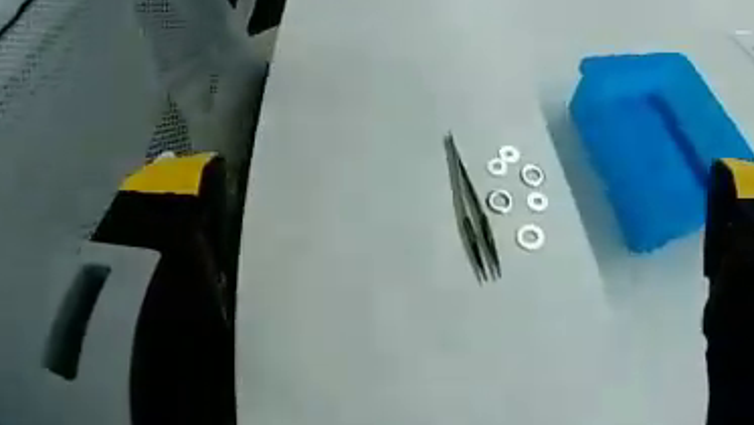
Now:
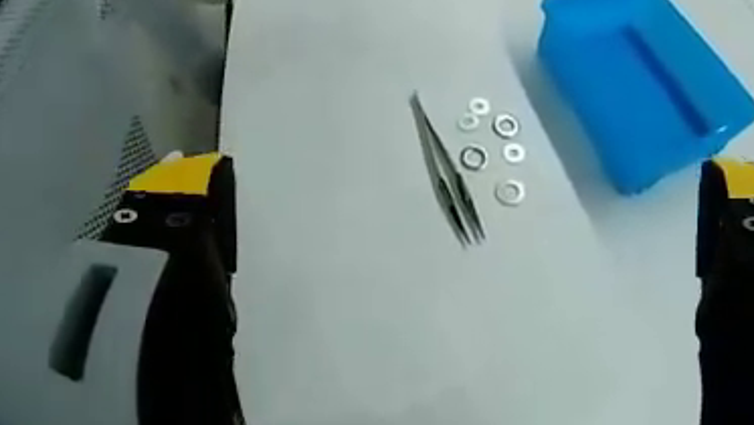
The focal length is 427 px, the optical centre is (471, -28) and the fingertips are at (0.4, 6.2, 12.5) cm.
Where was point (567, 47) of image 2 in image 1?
[597, 107]
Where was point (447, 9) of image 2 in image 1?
[486, 57]
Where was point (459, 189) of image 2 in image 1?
[483, 229]
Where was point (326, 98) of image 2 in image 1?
[363, 128]
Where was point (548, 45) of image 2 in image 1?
[580, 104]
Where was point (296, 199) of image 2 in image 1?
[324, 221]
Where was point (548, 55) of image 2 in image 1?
[579, 114]
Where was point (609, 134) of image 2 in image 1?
[628, 194]
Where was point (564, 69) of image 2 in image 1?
[592, 128]
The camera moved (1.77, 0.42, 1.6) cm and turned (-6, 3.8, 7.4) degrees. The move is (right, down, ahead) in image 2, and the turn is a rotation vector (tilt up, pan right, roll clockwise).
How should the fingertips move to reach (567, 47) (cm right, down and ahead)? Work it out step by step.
In image 1: (597, 107)
Lens distortion: too large to triangulate
Depth ≈ 30.7 cm
Right of the camera ≈ 7.1 cm
Down from the camera ≈ 5.6 cm
From the fingertips = (right, down, depth) - fingertips = (7.1, 5.6, 30.7) - (0.4, 6.2, 12.5) = (6.7, -0.6, 18.2) cm
Between the fingers? no
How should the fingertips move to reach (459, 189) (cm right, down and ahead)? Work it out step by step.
In image 1: (483, 229)
Lens distortion: too large to triangulate
Depth ≈ 24.8 cm
Right of the camera ≈ -0.7 cm
Down from the camera ≈ 13.9 cm
From the fingertips = (right, down, depth) - fingertips = (-0.7, 13.9, 24.8) - (0.4, 6.2, 12.5) = (-1.1, 7.7, 12.3) cm
Between the fingers? no
